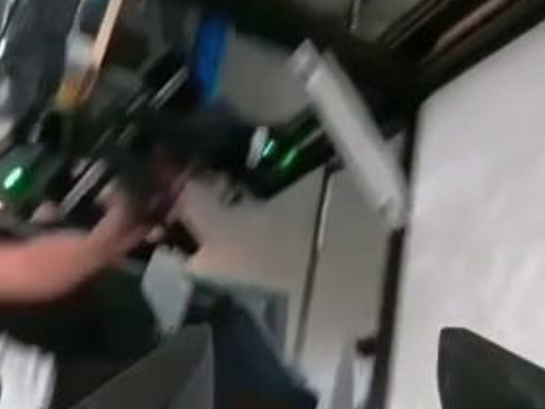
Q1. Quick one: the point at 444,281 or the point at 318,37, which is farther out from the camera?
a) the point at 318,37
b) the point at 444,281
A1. a

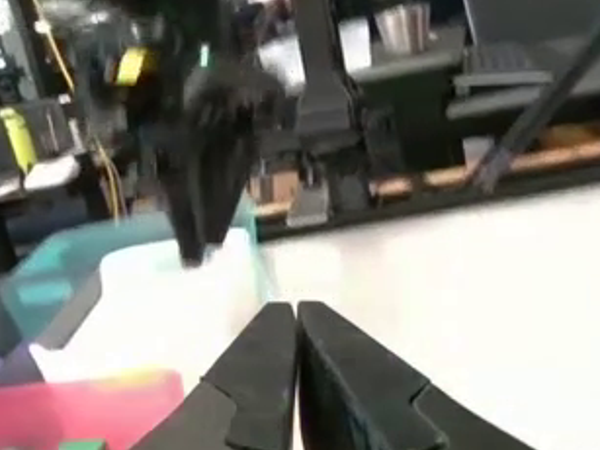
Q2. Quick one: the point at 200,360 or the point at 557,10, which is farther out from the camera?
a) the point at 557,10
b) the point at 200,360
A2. a

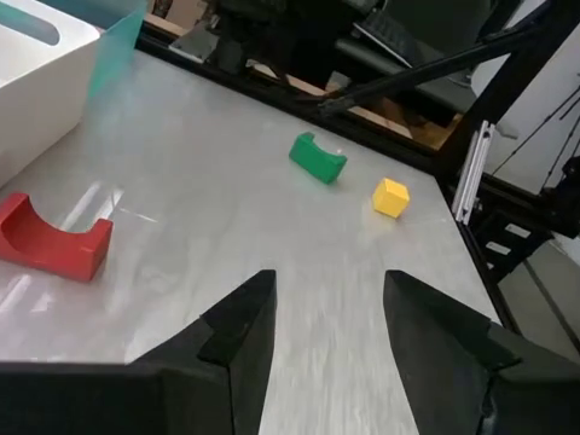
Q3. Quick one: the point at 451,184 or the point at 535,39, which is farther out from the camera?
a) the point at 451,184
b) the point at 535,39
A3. a

